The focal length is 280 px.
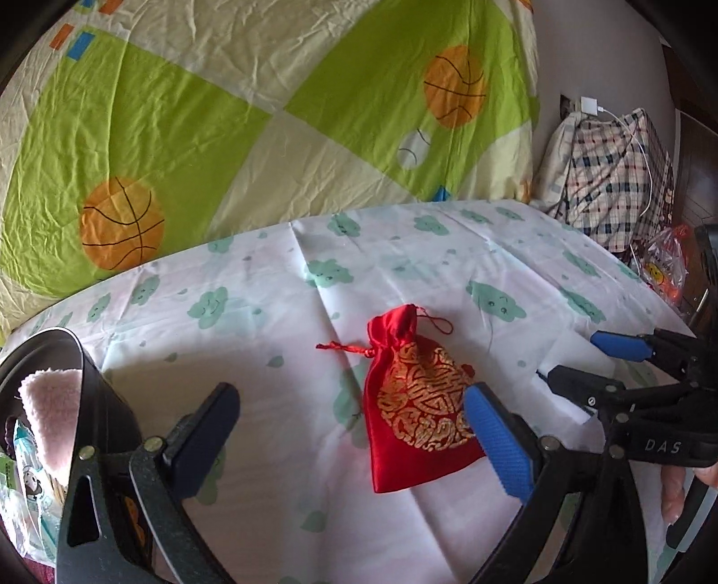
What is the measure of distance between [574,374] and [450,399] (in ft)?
0.263

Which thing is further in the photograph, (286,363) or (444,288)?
(444,288)

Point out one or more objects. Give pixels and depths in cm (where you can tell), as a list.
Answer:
- black round tin (96, 404)
- pink towel (49, 413)
- cloud-print sheet (404, 269): 27.9 cm

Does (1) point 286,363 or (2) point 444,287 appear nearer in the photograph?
(1) point 286,363

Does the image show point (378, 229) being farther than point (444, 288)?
Yes

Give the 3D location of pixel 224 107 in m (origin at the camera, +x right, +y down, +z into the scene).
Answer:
(-0.152, -0.240, 0.238)

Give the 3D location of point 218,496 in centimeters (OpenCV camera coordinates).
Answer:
(-7.5, 10.7, 11.5)

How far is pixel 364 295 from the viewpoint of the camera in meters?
0.246

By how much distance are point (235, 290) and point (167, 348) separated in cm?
9.4

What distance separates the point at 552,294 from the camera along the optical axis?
0.237m

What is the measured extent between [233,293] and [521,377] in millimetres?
270

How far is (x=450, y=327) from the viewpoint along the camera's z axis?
21.1 cm

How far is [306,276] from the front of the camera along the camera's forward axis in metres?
0.276

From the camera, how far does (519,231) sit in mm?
357

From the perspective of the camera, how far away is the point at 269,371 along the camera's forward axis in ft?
0.612

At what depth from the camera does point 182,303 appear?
0.255 m

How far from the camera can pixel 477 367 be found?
7.03 inches

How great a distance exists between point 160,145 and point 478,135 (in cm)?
49.7
